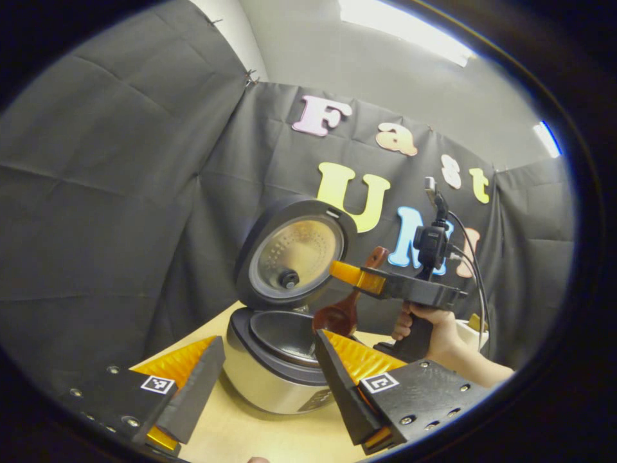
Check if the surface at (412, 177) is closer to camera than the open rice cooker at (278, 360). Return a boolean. False
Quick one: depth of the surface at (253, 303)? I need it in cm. Close to 37.2cm.
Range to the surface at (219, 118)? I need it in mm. Looks like 825mm.
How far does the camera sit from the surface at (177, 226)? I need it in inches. Looks like 27.2in.
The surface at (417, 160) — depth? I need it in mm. The camera is 973mm from the surface at (417, 160).
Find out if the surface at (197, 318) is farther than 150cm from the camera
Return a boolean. False
